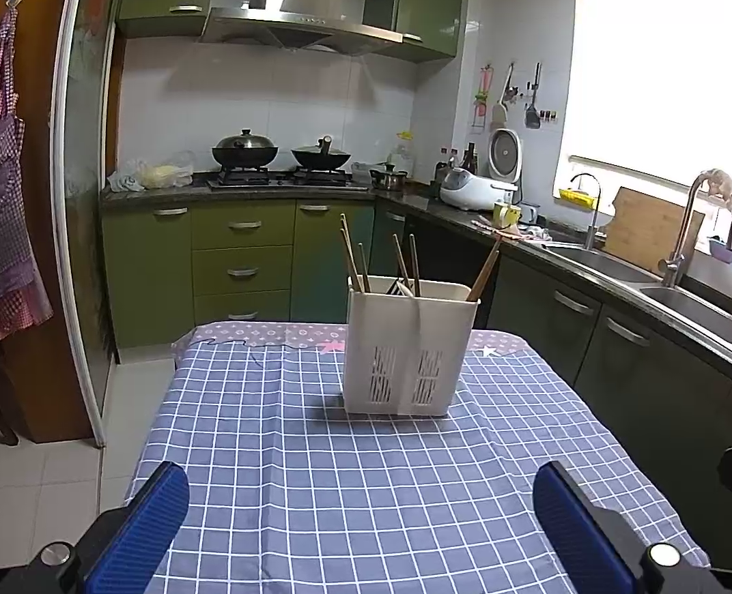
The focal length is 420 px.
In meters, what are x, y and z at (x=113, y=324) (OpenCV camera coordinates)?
(-1.188, 0.096, 1.718)

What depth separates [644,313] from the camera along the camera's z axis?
2.735 ft

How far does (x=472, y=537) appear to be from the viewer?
335 millimetres

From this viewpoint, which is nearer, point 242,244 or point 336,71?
point 242,244

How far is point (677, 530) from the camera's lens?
12.82 inches

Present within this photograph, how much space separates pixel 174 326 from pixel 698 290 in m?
2.189

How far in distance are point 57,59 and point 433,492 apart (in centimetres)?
134.6

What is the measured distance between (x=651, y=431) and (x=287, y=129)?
7.391 feet

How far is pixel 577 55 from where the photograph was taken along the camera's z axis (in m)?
1.491

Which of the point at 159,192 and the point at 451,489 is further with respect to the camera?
the point at 159,192

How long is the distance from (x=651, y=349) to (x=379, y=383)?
731 mm

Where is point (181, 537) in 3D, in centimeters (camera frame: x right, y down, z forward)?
(-16.2, 20.5, 29.4)

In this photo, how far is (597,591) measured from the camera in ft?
0.203

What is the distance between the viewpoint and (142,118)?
1887 mm

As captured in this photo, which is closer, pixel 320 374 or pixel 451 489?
pixel 451 489

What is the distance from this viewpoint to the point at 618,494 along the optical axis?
0.390 meters

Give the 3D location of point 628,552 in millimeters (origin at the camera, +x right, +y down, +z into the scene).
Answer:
(55, 50, 62)

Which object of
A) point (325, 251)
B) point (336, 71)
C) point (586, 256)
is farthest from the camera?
point (336, 71)

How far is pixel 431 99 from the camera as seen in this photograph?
92.70 inches

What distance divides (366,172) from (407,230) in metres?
0.725

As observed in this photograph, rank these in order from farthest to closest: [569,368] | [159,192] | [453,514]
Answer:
1. [159,192]
2. [569,368]
3. [453,514]

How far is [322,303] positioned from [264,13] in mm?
1501

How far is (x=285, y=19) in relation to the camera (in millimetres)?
1643
